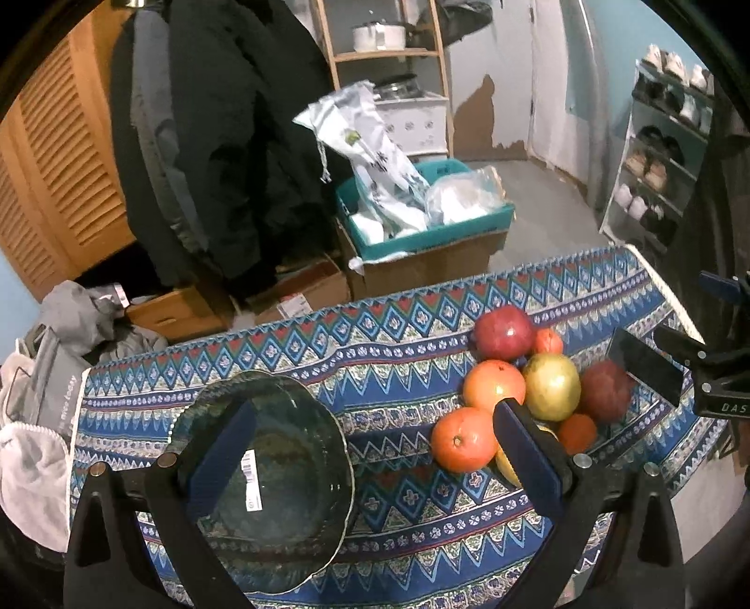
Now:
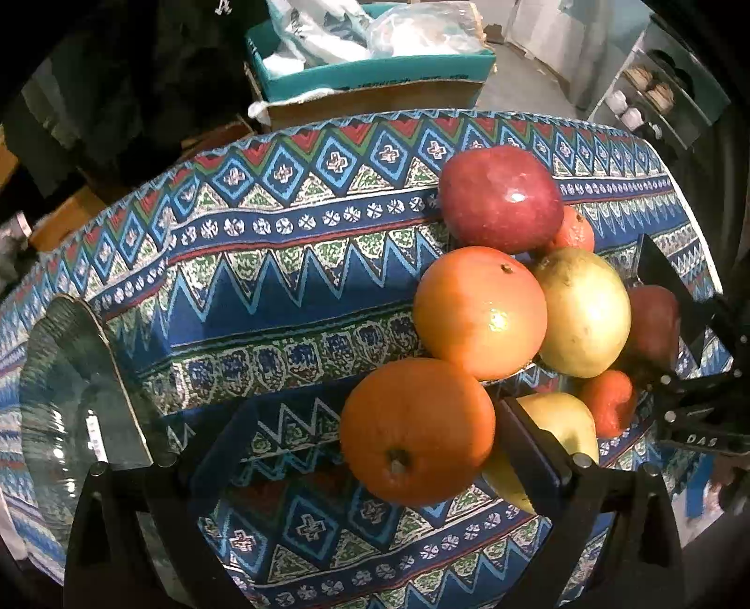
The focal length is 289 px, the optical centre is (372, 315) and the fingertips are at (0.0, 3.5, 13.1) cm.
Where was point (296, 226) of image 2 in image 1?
[404, 353]
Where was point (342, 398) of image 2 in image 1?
[430, 432]
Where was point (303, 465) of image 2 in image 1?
[410, 463]
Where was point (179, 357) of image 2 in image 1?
[349, 411]
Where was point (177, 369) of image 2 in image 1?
[348, 416]
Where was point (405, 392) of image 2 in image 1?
[460, 415]
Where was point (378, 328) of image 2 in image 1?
[446, 402]
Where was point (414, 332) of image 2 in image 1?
[463, 403]
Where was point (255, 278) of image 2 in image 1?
[387, 377]
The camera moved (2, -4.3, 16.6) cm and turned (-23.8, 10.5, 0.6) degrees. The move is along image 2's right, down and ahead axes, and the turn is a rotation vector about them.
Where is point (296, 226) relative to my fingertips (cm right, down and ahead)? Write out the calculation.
Match in image 1: (404, 353)
Lens distortion: too large to triangulate
Estimated depth ≈ 16.0 cm
Right of the camera ≈ -4.5 cm
Down from the camera ≈ -5.2 cm
Offset = (right, down, depth) - fingertips = (-4.5, -5.2, 16.0) - (0.0, 3.5, 13.1) = (-4.5, -8.7, 2.9) cm
Between the fingers? no
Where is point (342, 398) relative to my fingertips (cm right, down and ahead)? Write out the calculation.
Match in image 1: (430, 432)
Lens distortion: too large to triangulate
Estimated depth ≈ 13.7 cm
Right of the camera ≈ -1.5 cm
Down from the camera ≈ 4.1 cm
Offset = (right, down, depth) - fingertips = (-1.5, 4.1, 13.7) - (0.0, 3.5, 13.1) = (-1.5, 0.6, 0.6) cm
Between the fingers? yes
